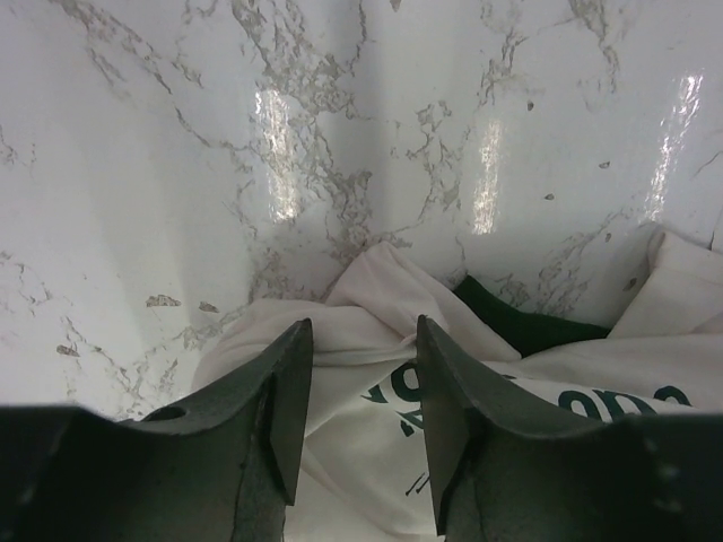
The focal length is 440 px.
Q: Kindly provide the distance between the spot at pixel (543,409) and the spot at pixel (319,262). Report lengths in metres. A rough figure will do.
A: 0.13
Q: Kindly provide the distance between the spot at pixel (365,429) and the spot at pixel (37,318). Report lengths in metres. A rough figure will do.
A: 0.16
Q: Kindly provide the distance between the spot at pixel (678,73) and the spot at pixel (576,93). Report lengths in metres. A rough figure will do.
A: 0.03
Q: Check whether the spot at pixel (543,409) lies at a greater depth than the spot at pixel (60,271).
A: no
Q: Has the spot at pixel (576,93) got more than 0.1 m of space between it and the camera?
A: yes
Q: Has the spot at pixel (678,73) got more than 0.25 m of space between it and the camera?
A: no
